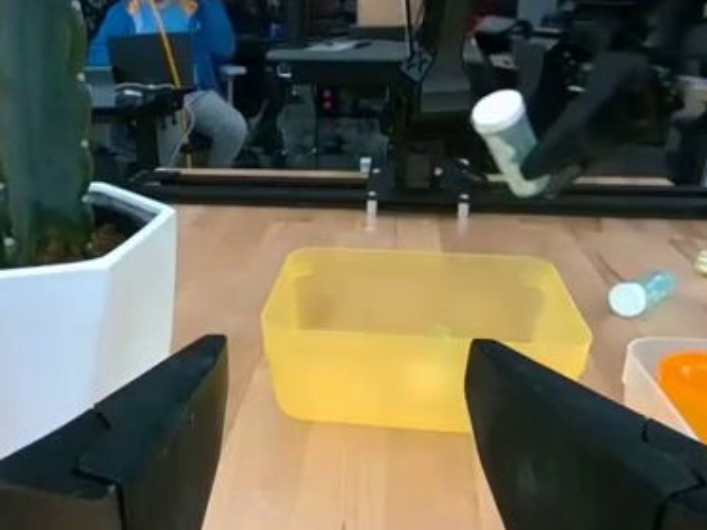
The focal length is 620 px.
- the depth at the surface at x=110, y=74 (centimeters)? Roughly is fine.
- Roughly 204 centimeters
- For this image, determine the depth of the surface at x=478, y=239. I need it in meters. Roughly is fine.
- Roughly 0.67 meters
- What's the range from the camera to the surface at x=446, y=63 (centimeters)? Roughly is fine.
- Roughly 65 centimeters
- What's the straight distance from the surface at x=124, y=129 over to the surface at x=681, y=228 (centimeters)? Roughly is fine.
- Roughly 180 centimeters
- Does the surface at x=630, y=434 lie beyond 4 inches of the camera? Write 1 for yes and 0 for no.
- 0
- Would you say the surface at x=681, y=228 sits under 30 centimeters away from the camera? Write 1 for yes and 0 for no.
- 0
